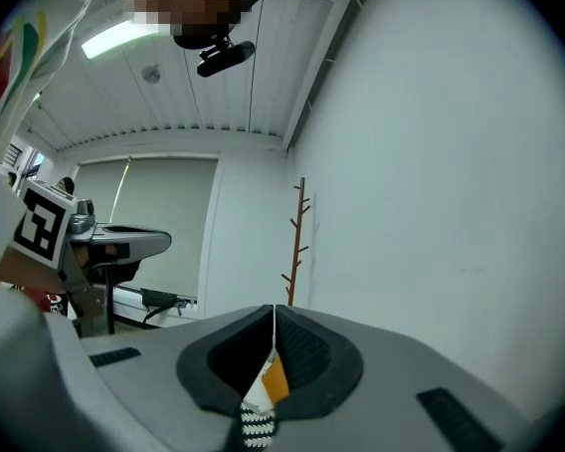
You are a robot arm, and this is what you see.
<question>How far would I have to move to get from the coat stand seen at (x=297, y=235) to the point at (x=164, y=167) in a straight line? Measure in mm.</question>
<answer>They're about 2505 millimetres apart.</answer>
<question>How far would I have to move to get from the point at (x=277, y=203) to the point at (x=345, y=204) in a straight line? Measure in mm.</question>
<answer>They're about 1326 millimetres apart.</answer>
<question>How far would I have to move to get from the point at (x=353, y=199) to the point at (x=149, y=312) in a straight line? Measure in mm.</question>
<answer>They're about 2423 millimetres apart.</answer>
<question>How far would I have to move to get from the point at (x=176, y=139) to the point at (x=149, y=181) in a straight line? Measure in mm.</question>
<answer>They're about 830 millimetres apart.</answer>
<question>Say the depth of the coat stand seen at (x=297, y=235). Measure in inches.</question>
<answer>That's 45.0 inches.</answer>
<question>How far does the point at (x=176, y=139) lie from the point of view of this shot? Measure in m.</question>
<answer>The depth is 1.983 metres.</answer>
